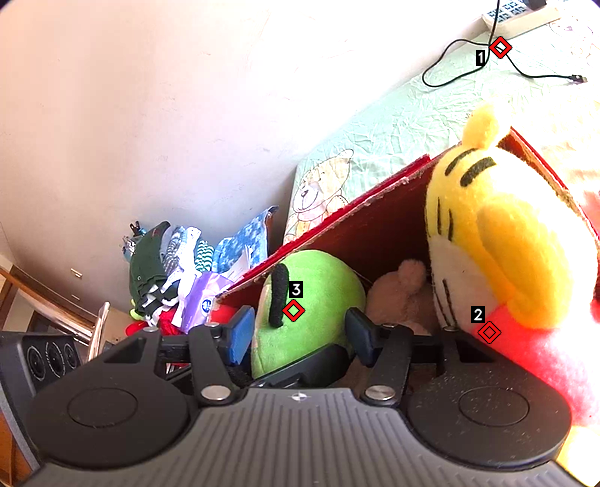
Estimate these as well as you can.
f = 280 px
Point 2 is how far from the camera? roughly 0.075 m
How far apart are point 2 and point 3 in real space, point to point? roughly 0.110 m
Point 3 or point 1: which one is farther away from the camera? point 1
